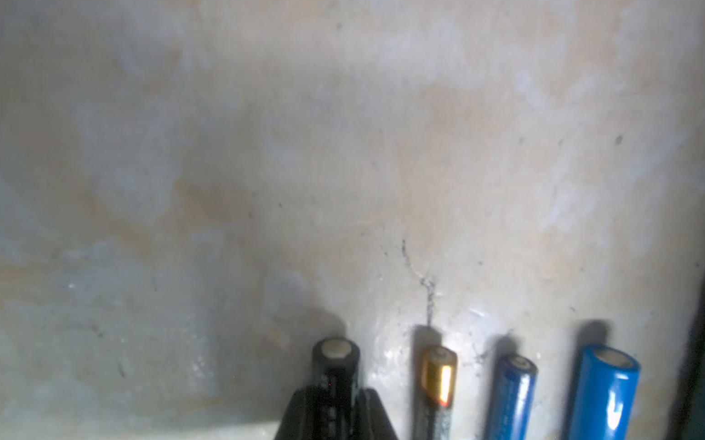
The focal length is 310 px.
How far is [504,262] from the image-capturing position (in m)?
0.095

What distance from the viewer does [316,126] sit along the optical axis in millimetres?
80

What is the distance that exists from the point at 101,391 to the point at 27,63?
82mm

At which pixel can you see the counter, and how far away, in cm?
(152,194), 7.7 cm

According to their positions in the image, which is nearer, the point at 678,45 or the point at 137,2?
the point at 137,2

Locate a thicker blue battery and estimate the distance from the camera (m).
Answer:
[599, 419], 0.098 m

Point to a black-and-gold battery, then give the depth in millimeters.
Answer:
[434,411], 91 millimeters

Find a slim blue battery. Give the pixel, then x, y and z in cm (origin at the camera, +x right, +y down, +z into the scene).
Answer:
(509, 419), at (5.0, 6.0, 9.6)

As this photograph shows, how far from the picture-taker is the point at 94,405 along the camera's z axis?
0.278 ft

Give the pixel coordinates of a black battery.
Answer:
(335, 368)

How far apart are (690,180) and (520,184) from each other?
57mm

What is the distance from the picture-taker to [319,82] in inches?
3.09

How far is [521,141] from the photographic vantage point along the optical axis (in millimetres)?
89

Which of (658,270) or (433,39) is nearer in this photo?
(433,39)

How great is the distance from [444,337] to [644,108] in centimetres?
8.6

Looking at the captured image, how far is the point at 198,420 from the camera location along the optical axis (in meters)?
0.090

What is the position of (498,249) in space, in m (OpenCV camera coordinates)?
(0.044, 0.009, 0.094)

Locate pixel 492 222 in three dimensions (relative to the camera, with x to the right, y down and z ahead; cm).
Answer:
(4.2, 0.1, 9.2)

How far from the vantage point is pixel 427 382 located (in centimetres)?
9.1

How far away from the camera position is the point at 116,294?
80 mm

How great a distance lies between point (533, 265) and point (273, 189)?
0.082 metres
